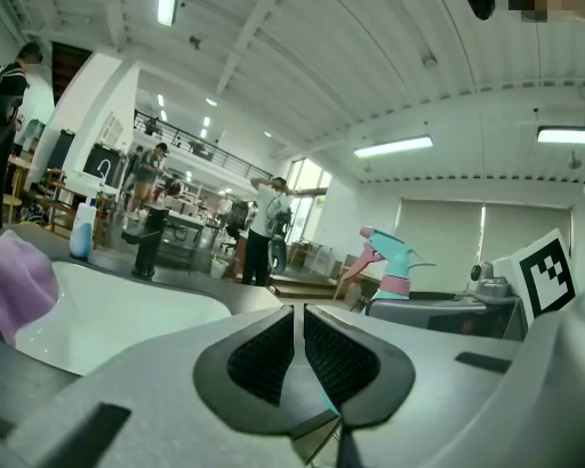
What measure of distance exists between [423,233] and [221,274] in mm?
3831

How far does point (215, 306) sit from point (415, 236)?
3.865 meters

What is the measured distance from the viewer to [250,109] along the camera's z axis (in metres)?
2.399

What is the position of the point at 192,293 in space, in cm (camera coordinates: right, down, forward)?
(-25.9, 15.9, 40.8)

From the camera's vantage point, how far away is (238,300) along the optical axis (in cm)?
47.3

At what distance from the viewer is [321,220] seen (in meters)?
4.996

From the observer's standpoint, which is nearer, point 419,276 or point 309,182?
point 419,276

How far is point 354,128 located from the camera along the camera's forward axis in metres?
2.295

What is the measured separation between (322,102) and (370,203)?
2691mm

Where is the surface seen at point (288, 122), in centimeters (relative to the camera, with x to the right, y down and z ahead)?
(-7.9, -199.7, 274.0)

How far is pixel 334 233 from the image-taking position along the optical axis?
181.49 inches

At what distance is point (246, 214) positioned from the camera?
3.633 m

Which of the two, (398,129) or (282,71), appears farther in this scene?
(398,129)

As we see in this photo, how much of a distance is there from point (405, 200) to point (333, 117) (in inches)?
97.17

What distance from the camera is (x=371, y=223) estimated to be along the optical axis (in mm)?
3847

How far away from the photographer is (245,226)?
3582 millimetres

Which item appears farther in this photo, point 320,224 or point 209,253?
point 320,224
